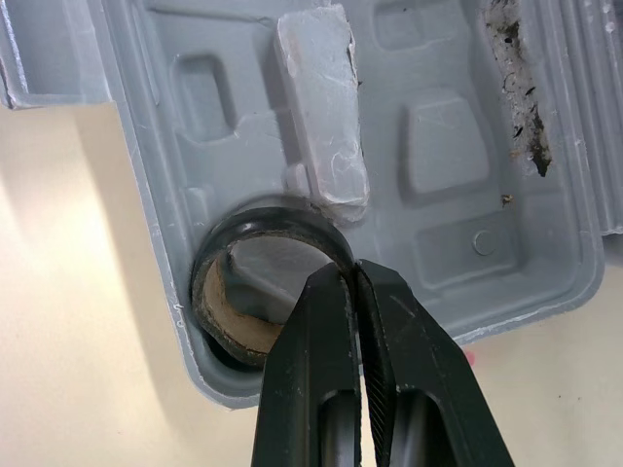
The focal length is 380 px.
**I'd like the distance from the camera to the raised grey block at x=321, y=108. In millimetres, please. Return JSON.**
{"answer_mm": 104}

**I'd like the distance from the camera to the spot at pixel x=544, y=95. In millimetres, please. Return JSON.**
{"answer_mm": 113}

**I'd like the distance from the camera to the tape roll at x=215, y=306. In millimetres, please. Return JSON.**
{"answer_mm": 98}

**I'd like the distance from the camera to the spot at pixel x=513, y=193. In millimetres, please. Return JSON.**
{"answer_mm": 126}

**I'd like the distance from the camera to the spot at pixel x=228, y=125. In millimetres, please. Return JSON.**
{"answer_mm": 111}

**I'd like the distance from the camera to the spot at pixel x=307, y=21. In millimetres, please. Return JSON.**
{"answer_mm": 103}

